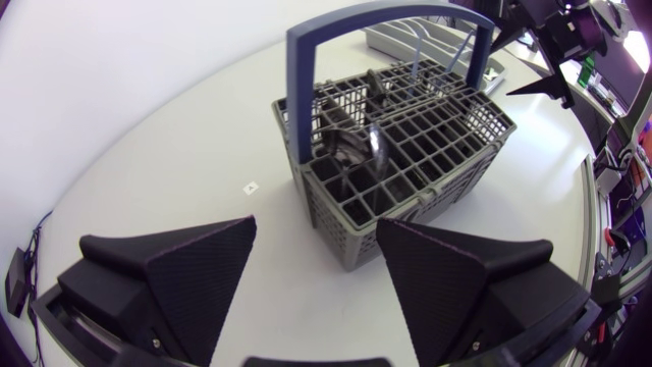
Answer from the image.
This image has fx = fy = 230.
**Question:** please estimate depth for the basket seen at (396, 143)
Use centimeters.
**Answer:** 16.5 cm

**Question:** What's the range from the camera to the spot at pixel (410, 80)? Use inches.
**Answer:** 8.8 in

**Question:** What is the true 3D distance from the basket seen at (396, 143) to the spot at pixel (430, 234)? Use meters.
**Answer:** 0.111 m

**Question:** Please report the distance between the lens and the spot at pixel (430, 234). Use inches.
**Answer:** 2.5 in

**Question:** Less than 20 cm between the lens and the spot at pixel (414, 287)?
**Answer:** yep

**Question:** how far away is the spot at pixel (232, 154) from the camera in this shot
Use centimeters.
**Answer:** 33.6 cm

